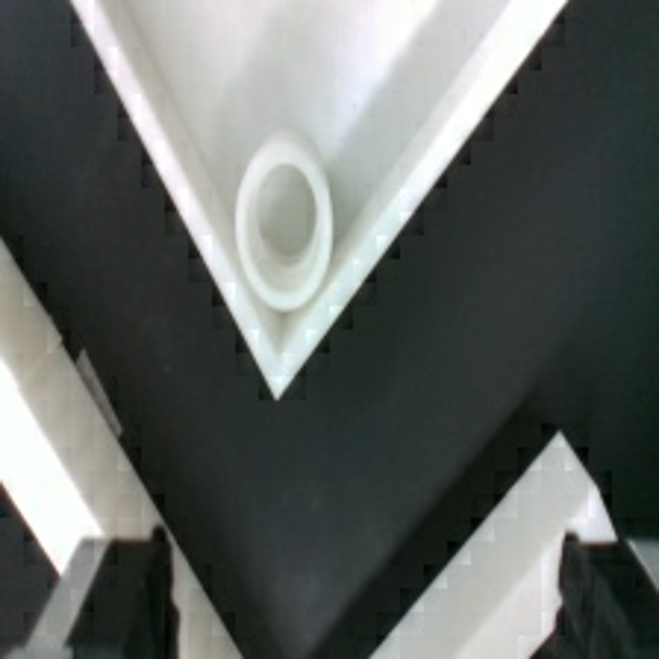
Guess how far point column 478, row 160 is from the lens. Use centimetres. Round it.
approx. 20 centimetres
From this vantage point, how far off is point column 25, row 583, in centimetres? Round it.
approx. 21 centimetres
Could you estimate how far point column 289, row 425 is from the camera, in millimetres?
approx. 212 millimetres
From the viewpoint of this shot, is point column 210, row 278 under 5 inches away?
no
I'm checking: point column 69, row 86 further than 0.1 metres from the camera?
yes
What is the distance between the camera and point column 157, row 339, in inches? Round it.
approx. 8 inches
